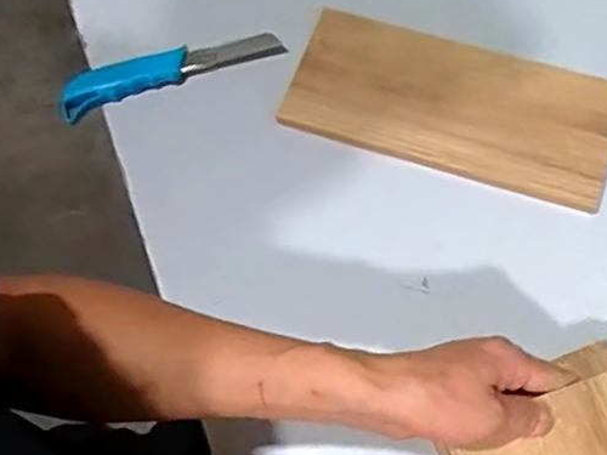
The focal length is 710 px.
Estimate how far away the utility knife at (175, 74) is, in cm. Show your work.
Edges: (60, 104), (272, 33)
Physical span parallel to the image plane ~ 21.2 cm
Span in pixels = sqrt((272 - 60)**2 + (104 - 33)**2) = 224 px
Distance = focal length * physical span / span in pixels = 710 * 21.2 / 224 = 67.2 cm
